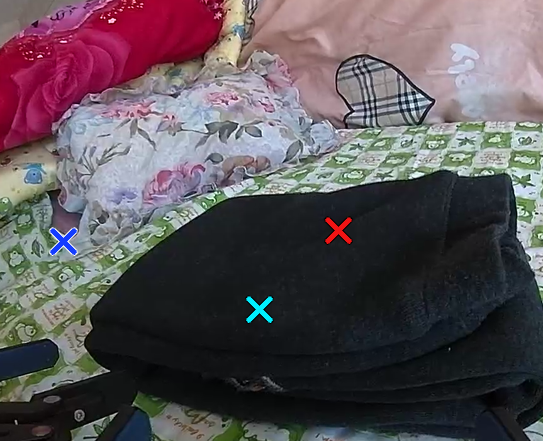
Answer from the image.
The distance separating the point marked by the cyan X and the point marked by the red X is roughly 6 centimetres.
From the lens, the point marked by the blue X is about 53 centimetres away.
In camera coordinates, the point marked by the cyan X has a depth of 16 centimetres.
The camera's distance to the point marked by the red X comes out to 19 centimetres.
